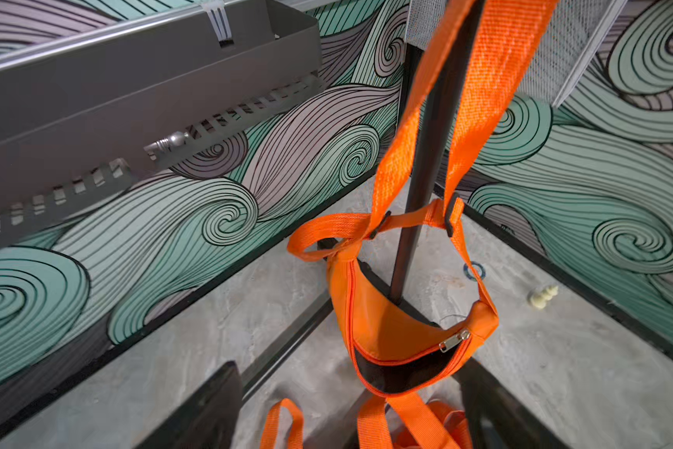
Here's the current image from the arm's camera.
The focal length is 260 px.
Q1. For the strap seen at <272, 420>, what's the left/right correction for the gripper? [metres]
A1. Left: 0.109 m.

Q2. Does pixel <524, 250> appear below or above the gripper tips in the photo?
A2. Above.

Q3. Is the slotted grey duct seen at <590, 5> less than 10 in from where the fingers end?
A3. No.

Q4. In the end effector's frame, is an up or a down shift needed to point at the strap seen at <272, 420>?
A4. Down.

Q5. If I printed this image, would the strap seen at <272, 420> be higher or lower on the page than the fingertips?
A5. Lower.

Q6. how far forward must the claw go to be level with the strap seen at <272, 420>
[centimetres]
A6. 15.1 cm.

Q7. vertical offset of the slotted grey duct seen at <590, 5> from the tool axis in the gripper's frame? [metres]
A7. Up: 0.156 m.

